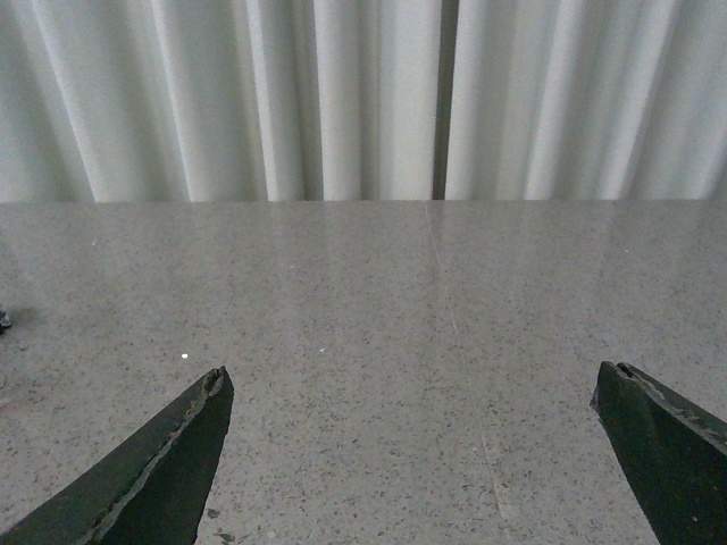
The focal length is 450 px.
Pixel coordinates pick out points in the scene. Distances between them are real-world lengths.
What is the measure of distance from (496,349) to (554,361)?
0.044 metres

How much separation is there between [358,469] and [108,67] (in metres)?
0.624

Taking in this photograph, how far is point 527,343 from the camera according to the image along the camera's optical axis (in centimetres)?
36.6

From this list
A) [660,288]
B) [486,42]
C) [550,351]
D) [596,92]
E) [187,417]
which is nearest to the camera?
[187,417]

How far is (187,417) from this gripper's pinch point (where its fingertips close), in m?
0.044

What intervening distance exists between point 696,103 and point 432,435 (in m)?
0.614

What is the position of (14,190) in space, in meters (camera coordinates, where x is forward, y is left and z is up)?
(0.678, 0.530, 0.133)

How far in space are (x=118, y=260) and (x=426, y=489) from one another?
42.4 cm

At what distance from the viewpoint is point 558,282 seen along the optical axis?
0.451m

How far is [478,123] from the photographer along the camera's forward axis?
615 mm

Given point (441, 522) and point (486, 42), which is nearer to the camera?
point (441, 522)

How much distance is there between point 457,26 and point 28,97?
0.597 metres

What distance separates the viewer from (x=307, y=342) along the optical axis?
1.211ft

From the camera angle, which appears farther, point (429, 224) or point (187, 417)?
point (429, 224)

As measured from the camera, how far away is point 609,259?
495 mm

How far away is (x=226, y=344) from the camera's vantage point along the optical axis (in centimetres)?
36.9

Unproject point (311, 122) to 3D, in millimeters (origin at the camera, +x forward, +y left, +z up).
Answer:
(644, 74, 223)

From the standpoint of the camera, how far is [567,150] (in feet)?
2.098

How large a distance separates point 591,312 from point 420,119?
34.8cm

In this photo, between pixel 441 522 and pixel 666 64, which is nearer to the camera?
pixel 441 522

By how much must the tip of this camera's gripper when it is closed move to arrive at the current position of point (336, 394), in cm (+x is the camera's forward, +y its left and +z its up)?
(21.7, 2.7, -5.9)

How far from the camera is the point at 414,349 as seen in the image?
14.19 inches

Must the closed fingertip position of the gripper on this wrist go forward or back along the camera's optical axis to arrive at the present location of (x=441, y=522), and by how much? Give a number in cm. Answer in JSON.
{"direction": "forward", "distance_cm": 13.6}

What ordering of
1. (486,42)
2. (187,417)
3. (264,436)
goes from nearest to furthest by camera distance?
(187,417), (264,436), (486,42)

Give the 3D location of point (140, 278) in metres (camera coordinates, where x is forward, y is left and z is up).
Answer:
(0.468, 0.232, -0.001)

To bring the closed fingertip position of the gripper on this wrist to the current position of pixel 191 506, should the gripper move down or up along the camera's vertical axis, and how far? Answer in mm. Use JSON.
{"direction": "down", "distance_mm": 19}

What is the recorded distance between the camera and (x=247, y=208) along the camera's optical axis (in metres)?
0.645
